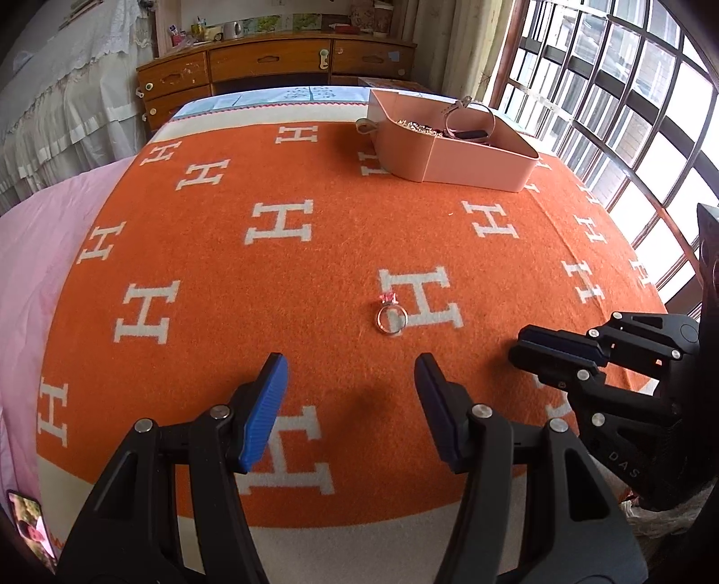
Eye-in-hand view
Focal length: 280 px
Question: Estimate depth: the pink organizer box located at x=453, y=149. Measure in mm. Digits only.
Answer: 209

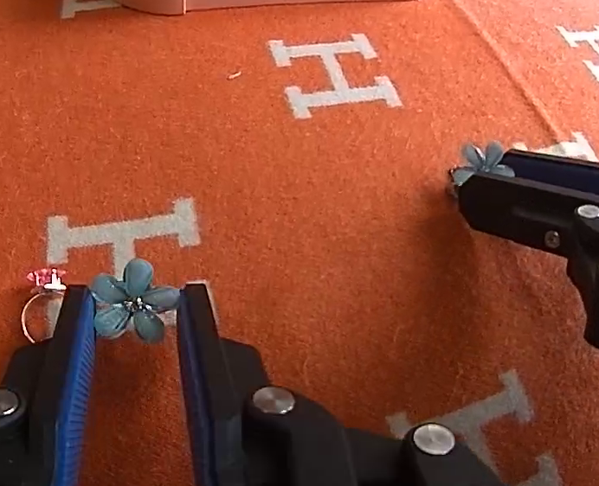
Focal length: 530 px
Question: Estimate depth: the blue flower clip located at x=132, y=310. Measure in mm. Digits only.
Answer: 124

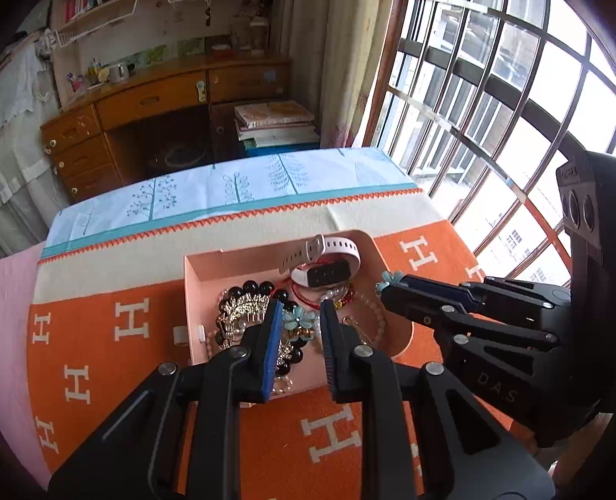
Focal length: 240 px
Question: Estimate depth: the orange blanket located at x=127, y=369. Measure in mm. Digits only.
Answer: 158

